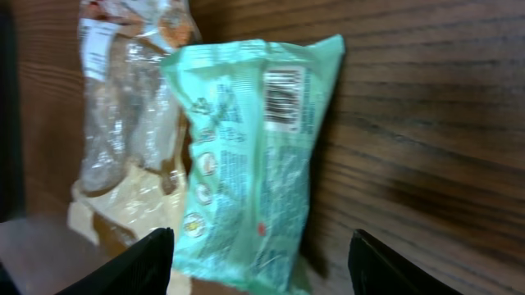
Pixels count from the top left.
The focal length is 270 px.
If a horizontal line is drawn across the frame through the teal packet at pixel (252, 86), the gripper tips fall below it.
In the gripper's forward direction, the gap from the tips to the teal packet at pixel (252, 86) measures 4 cm.
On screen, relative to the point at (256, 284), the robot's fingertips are higher.
